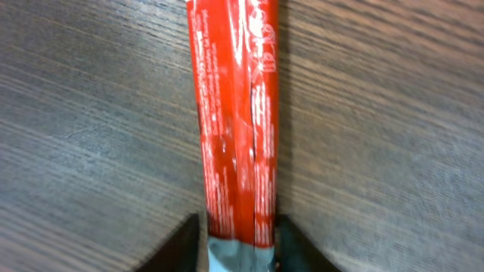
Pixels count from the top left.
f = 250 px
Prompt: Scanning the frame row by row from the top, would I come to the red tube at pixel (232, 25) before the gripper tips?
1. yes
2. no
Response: 1

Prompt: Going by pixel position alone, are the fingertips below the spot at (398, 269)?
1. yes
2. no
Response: 2

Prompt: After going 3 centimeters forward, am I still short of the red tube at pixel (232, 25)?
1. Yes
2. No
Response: 2

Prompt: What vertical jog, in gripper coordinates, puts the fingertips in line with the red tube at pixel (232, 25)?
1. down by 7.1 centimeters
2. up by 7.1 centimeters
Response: 2

